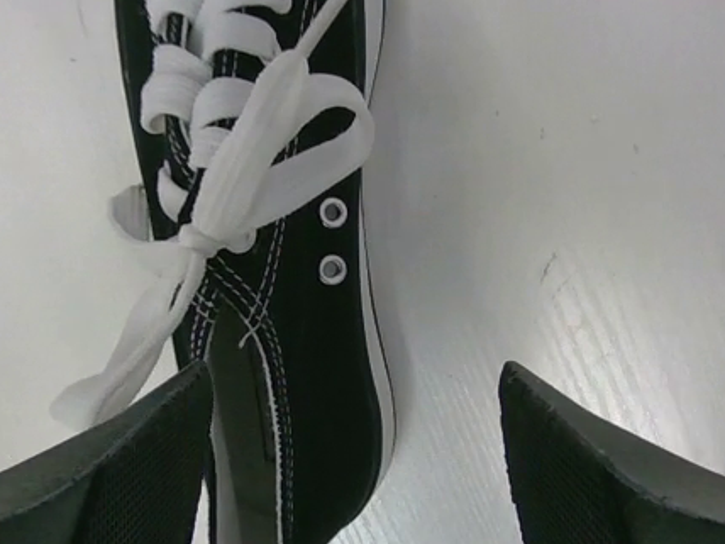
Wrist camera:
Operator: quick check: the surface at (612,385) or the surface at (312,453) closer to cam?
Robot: surface at (312,453)
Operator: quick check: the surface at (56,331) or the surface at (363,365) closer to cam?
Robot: surface at (363,365)
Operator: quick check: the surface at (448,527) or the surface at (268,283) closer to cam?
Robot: surface at (268,283)
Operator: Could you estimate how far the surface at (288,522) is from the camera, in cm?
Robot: 17.1
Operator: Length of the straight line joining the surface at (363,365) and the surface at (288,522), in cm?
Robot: 4.8
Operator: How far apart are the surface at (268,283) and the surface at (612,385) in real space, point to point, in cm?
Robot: 12.1
